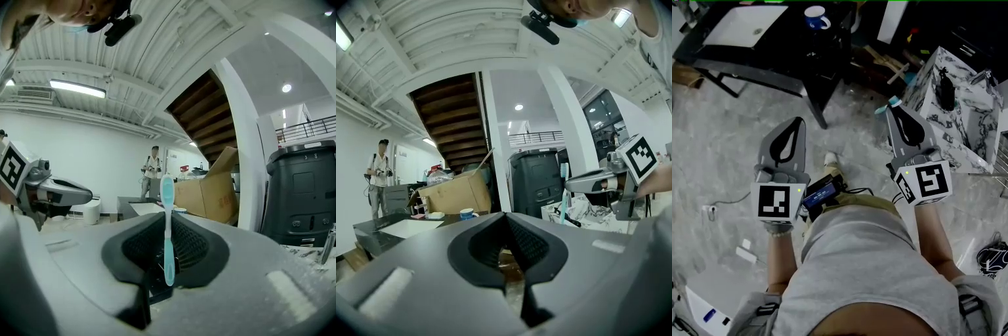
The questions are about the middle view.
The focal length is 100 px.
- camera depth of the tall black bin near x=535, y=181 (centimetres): 99.9
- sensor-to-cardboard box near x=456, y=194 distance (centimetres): 69.1
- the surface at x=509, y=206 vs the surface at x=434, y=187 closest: surface at x=434, y=187
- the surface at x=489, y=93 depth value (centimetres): 104.6
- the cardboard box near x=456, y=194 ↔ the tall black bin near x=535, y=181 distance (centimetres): 74.9
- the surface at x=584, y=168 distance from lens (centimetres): 79.6
